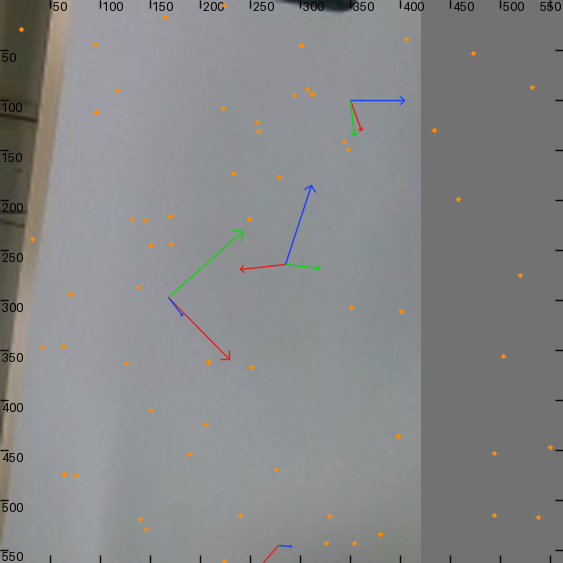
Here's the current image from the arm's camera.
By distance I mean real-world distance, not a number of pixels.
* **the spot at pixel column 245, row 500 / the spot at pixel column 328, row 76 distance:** 16.0 centimetres.
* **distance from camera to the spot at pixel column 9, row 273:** 155.4 centimetres.
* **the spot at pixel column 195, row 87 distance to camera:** 27.6 centimetres.
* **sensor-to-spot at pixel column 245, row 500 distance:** 23.5 centimetres.
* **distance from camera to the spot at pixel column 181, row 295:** 28.1 centimetres.
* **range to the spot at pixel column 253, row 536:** 23.0 centimetres.
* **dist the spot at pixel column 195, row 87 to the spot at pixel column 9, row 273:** 137.8 centimetres.
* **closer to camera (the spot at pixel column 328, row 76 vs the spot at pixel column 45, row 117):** The spot at pixel column 328, row 76.
